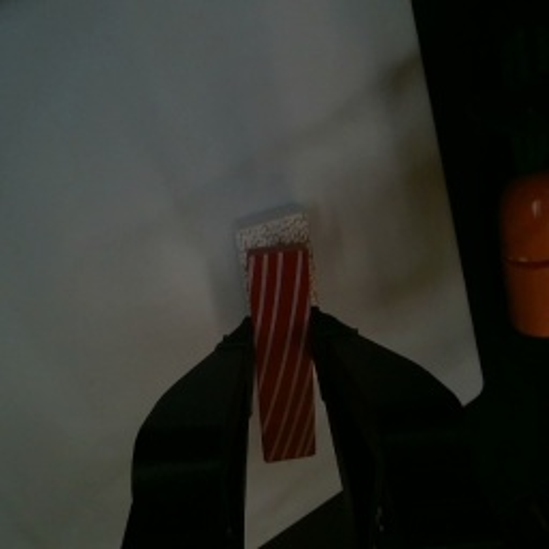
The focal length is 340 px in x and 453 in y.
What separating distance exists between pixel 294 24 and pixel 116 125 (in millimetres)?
87

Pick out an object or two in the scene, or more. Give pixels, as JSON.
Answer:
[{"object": "salmon", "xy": [282, 354]}]

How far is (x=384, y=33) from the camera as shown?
0.509 ft

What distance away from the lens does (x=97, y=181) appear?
15.4 cm

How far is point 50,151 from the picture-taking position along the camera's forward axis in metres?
0.150

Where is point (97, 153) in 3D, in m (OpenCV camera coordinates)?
(-0.081, -0.042, 0.151)

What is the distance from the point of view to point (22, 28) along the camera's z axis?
0.139m

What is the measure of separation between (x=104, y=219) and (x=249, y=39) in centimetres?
9.2

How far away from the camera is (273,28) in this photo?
150 millimetres

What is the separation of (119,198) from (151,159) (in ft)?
0.068

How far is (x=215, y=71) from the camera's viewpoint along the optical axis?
151 millimetres

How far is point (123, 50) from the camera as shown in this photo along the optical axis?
0.145m

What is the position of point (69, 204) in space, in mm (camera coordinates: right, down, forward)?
(-96, -25, 156)

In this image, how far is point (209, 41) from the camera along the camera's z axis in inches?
5.81
